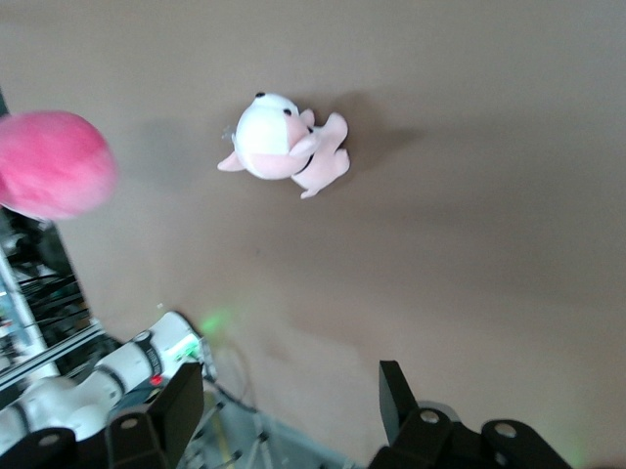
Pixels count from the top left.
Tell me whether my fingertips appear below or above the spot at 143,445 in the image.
above

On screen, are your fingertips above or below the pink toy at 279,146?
below

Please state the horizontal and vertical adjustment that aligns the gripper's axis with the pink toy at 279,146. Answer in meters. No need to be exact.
0.03 m left and 0.14 m up

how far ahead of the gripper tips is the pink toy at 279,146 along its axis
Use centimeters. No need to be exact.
34 cm

